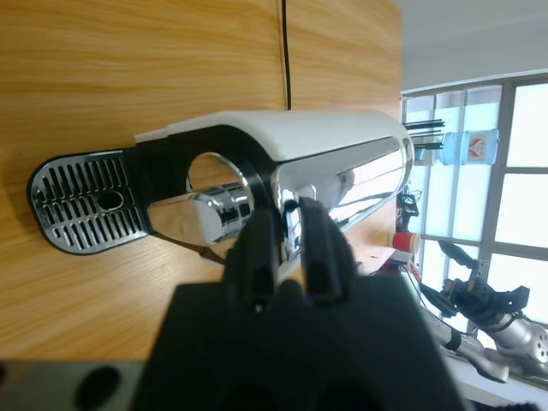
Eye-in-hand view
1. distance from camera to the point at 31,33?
19 cm
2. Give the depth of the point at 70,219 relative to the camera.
21 cm
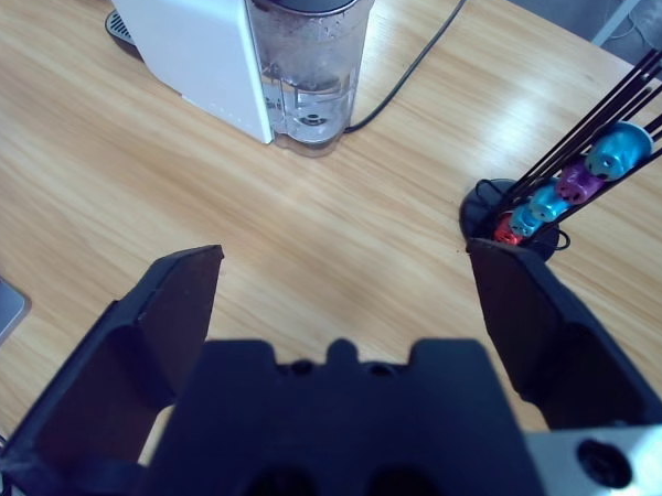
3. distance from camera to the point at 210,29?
28 cm
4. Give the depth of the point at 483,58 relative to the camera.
46 cm
